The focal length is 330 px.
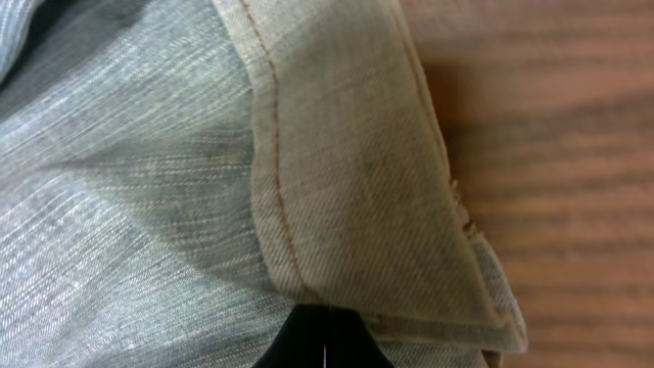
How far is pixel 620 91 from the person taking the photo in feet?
0.238

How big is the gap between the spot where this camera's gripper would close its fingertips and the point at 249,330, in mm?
24

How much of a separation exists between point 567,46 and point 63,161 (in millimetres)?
141

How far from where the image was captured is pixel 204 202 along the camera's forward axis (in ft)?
0.312

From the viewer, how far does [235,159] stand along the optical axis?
0.092 metres

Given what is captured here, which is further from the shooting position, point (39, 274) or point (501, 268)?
point (39, 274)

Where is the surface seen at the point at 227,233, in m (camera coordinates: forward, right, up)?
(0.094, -0.027, -0.014)

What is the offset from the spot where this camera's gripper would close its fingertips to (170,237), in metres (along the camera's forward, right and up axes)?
(0.003, -0.046, 0.018)

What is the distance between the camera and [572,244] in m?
0.083

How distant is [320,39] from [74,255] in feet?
0.333

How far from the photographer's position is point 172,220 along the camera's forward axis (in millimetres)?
97

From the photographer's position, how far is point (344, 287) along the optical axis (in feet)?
0.282

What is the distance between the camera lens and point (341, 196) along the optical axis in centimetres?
8.5

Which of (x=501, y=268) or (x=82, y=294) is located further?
(x=82, y=294)

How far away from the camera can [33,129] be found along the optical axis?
0.104 m

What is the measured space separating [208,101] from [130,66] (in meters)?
0.027

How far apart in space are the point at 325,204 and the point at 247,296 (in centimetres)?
3.7

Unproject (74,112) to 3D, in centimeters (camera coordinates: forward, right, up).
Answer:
(10.1, -7.7, 2.1)

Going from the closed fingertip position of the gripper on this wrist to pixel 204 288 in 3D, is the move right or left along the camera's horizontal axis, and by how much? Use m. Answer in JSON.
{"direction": "left", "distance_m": 0.035}

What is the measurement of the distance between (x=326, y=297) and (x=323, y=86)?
0.177 ft

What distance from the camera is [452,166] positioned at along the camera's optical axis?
8.3 cm

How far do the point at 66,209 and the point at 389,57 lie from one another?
4.23 inches

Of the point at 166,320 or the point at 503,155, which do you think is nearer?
the point at 503,155

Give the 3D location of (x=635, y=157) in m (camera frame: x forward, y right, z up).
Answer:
(0.075, 0.071, 0.006)
